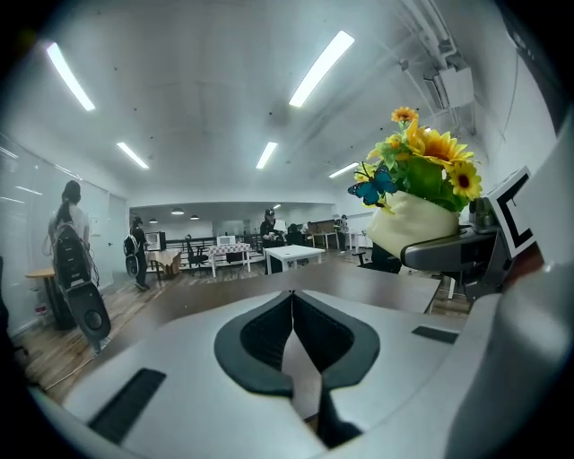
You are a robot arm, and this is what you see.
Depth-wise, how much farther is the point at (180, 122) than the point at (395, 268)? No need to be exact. 0.5 m
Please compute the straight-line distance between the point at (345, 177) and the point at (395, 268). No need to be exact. 4.6 m
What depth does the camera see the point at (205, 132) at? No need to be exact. 2.4 m
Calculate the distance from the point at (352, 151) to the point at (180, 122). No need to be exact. 4.5 m
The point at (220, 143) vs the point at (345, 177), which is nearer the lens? The point at (220, 143)
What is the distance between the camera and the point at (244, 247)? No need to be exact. 3.2 m
